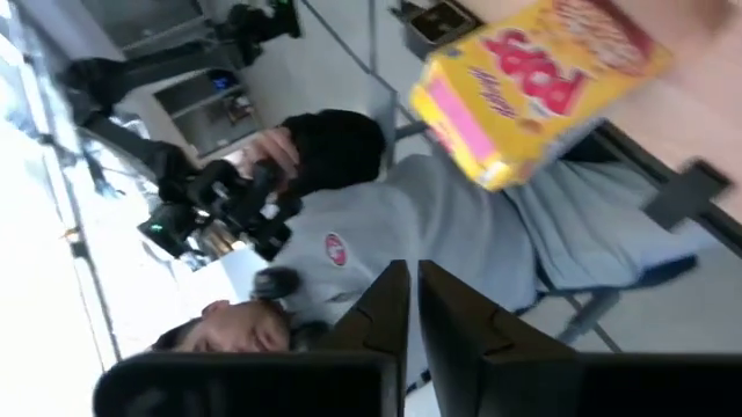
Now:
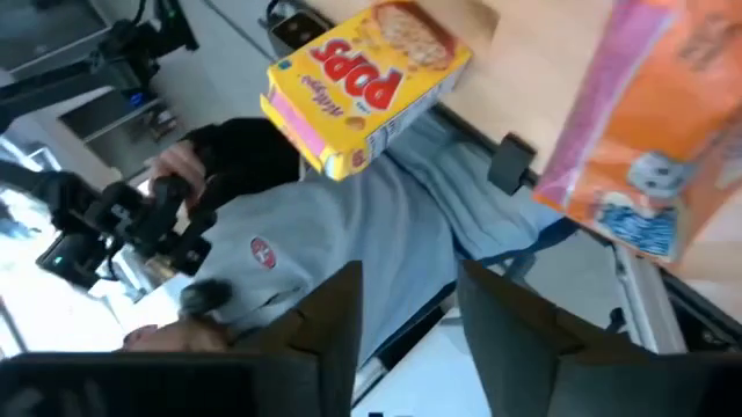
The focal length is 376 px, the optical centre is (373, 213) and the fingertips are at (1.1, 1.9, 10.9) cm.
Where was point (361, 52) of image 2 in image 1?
[540, 46]
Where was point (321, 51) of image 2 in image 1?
[494, 41]
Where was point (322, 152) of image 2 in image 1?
[488, 156]
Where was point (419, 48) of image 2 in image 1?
[608, 47]
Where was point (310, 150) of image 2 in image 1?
[471, 152]
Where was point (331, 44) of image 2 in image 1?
[505, 34]
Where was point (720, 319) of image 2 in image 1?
out of view
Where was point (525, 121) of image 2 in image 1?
[723, 147]
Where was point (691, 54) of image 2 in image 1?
out of view
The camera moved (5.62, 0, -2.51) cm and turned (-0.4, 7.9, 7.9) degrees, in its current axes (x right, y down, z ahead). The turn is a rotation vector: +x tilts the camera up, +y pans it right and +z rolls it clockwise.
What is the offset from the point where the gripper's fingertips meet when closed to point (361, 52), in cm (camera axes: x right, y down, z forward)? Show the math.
Same point in image 1: (540, 46)
Lens distortion: small
Without the rotation = (540, 46) rotated by (0.4, -7.9, -7.9) degrees = (459, 33)
Disparity in x = 459 - 361 = 98 px
Pixels from centre = 459 - 373 = 86 px
Depth = (focal length × move right - pixels from centre × move ahead) / disparity = (376 × 5.62 - 86 × (-2.51)) / 98 = (2113.12 - (-215.86)) / 98 = 2328.98 / 98 = 23.8 cm
Right of the camera = (x - centre x) × depth / focal length = (361 - 373) × 23.8 / 376 = -0.8 cm
Down from the camera = (y - centre y) × depth / focal length = (52 - 213) × 23.8 / 376 = -10.2 cm
Offset = (right, down, depth) - fingertips = (-0.8, -10.2, 23.8) - (1.1, 1.9, 10.9) = (-1.9, -12.1, 12.9) cm
Is that point where the fingertips would close? no
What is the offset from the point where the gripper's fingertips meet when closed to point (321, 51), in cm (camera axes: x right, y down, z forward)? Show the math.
Same point in image 1: (494, 41)
Lens distortion: small
Without the rotation = (494, 41) rotated by (0.4, -7.9, -7.9) degrees = (415, 32)
Disparity in x = 415 - 321 = 94 px
Pixels from centre = 415 - 373 = 42 px
Depth = (focal length × move right - pixels from centre × move ahead) / disparity = (376 × 5.62 - 42 × (-2.51)) / 94 = (2113.12 - (-105.42)) / 94 = 2218.54 / 94 = 23.6 cm
Right of the camera = (x - centre x) × depth / focal length = (321 - 373) × 23.6 / 376 = -3.3 cm
Down from the camera = (y - centre y) × depth / focal length = (51 - 213) × 23.6 / 376 = -10.2 cm
Offset = (right, down, depth) - fingertips = (-3.3, -10.2, 23.6) - (1.1, 1.9, 10.9) = (-4.4, -12.1, 12.7) cm
Is that point where the fingertips would close? no
